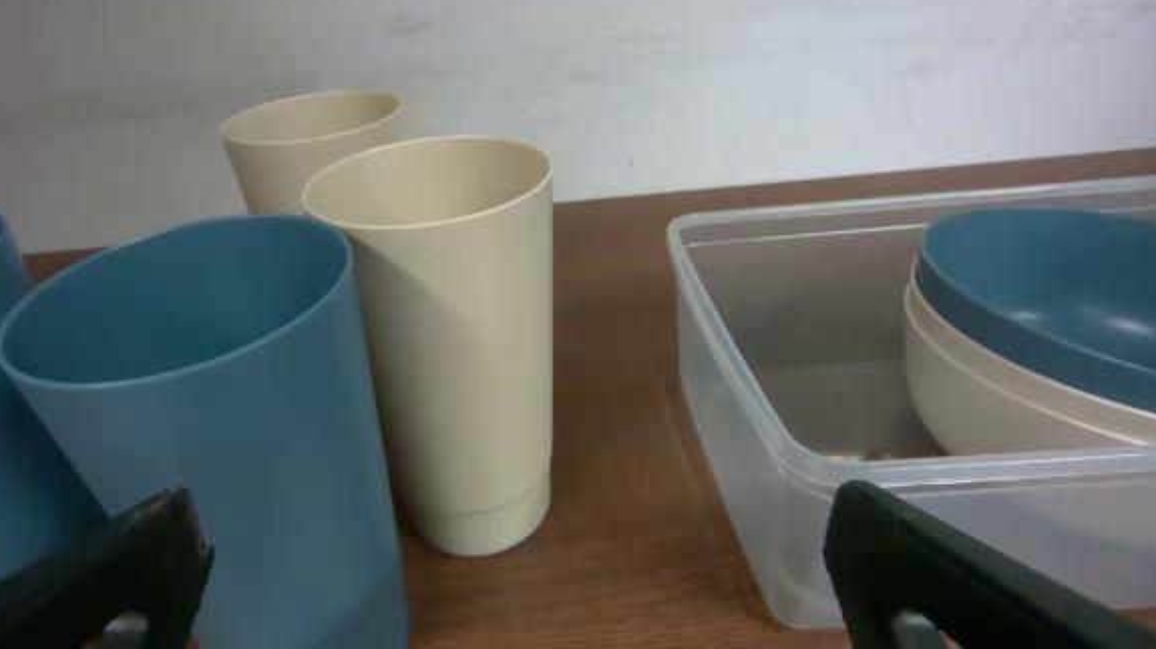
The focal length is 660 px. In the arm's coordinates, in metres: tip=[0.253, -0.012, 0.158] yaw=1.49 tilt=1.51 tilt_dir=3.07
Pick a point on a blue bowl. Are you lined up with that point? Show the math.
Blue bowl: pixel (1040, 278)
Spot straight below the gripper: below the image
Offset right in the image ≈ 0.270 m
Offset up in the image ≈ 0.242 m
Image right, in the arm's axes = (cos(yaw), sin(yaw)) = (cos(1.49), sin(1.49)) = (0.081, 0.997)
Image up, in the arm's axes = (-sin(yaw), cos(yaw)) = (-0.997, 0.081)
Move = offset right * image right + offset up * image up = 0.270 * (0.081, 0.997) + 0.242 * (-0.997, 0.081) = (-0.219, 0.289) m
Target = tip + move = (0.253, -0.012) + (-0.219, 0.289) = (0.034, 0.277) m
Length of the move = sqrt((-0.219)^2 + 0.289^2) = 0.363 m
Lined up (within 0.02 m)? 0.363 >= 0.02, so no
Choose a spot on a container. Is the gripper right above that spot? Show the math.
Container: pixel (791, 270)
Spot straight below the gripper: below the image
Offset right in the image ≈ 0.140 m
Offset up in the image ≈ 0.253 m
Image right, in the arm's axes = (cos(yaw), sin(yaw)) = (cos(1.49), sin(1.49)) = (0.081, 0.997)
Image up, in the arm's axes = (-sin(yaw), cos(yaw)) = (-0.997, 0.081)
Move = offset right * image right + offset up * image up = 0.140 * (0.081, 0.997) + 0.253 * (-0.997, 0.081) = (-0.241, 0.160) m
Target = tip + move = (0.253, -0.012) + (-0.241, 0.160) = (0.012, 0.148) m
Length of the move = sqrt((-0.241)^2 + 0.160^2) = 0.289 m
Lined up (within 0.02 m)? 0.289 >= 0.02, so no
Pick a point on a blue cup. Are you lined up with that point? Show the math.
Blue cup: pixel (129, 384)
Spot straight below the gripper: below the image
Offset right in the image ≈ -0.095 m
Offset up in the image ≈ 0.057 m
Image right, in the arm's axes = (cos(yaw), sin(yaw)) = (cos(1.49), sin(1.49)) = (0.081, 0.997)
Image up, in the arm's axes = (-sin(yaw), cos(yaw)) = (-0.997, 0.081)
Move = offset right * image right + offset up * image up = -0.095 * (0.081, 0.997) + 0.057 * (-0.997, 0.081) = (-0.065, -0.090) m
Target = tip + move = (0.253, -0.012) + (-0.065, -0.090) = (0.188, -0.102) m
Length of the move = sqrt((-0.065)^2 + (-0.090)^2) = 0.111 m
Lined up (within 0.02 m)? 0.111 >= 0.02, so no
